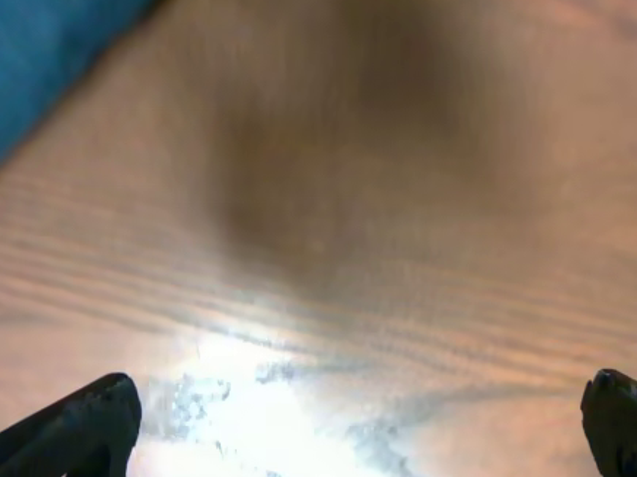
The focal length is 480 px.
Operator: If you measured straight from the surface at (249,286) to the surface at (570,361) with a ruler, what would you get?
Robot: 16.1cm
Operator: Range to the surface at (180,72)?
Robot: 21.9cm
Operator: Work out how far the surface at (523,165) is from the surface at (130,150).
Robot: 18.4cm
